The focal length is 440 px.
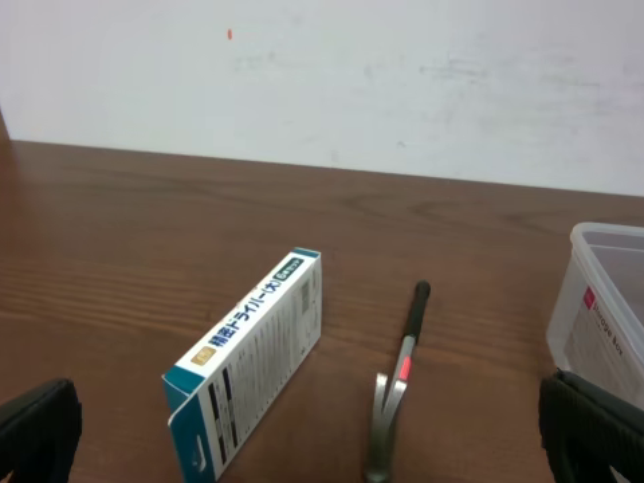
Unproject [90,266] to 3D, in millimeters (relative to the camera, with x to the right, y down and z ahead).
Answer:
(-217, 23, 408)

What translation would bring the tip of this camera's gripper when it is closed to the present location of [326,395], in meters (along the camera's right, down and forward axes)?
(0.004, 0.071, 0.202)

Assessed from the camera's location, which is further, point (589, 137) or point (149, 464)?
point (589, 137)

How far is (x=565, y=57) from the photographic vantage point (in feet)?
1.64

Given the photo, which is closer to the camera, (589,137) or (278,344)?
(278,344)

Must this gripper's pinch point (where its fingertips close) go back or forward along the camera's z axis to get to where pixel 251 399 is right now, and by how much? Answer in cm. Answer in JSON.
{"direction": "forward", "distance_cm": 16.1}

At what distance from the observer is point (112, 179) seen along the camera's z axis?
22.26 inches

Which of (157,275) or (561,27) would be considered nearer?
(157,275)

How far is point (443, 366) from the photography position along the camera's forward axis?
1.058ft

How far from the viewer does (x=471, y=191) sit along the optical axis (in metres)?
0.58

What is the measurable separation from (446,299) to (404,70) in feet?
0.98

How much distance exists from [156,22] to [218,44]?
0.08 meters

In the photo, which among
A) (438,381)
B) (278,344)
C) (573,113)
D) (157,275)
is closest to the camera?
(278,344)

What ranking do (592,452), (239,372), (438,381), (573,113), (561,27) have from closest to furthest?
(592,452)
(239,372)
(438,381)
(561,27)
(573,113)

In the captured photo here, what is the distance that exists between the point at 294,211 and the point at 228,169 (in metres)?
0.15

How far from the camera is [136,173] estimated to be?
584 millimetres

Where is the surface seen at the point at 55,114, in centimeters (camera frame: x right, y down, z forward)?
(-39.0, -18.6, 63.4)

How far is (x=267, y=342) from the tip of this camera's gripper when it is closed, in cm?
16.9

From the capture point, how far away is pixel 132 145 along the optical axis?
2.110 feet

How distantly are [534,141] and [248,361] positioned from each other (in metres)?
0.48

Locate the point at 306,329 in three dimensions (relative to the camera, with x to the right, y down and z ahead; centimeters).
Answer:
(-1.1, 6.3, 31.2)

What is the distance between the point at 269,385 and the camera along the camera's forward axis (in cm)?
27.7

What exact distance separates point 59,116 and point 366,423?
62.1cm

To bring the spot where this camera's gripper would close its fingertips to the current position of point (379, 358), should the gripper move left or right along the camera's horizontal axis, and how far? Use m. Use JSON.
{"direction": "right", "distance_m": 0.043}

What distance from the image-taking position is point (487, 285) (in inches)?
16.10

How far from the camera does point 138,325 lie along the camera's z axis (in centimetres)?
34.6

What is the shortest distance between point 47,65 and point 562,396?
716 mm
